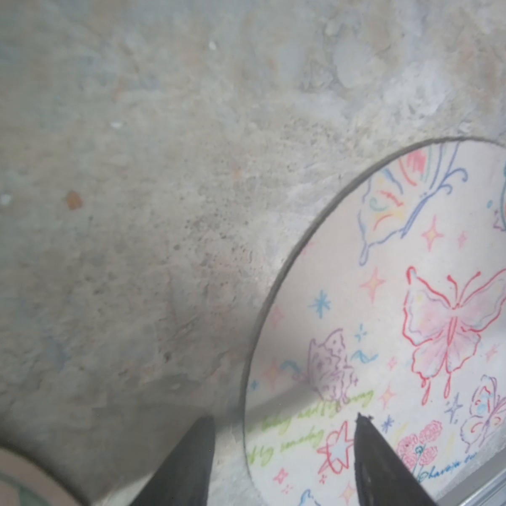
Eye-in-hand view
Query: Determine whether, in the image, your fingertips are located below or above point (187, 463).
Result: above
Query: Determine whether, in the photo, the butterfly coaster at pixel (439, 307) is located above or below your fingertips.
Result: above
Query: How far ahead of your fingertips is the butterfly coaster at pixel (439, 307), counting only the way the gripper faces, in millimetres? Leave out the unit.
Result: 37
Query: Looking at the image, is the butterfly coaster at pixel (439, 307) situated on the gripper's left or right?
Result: right
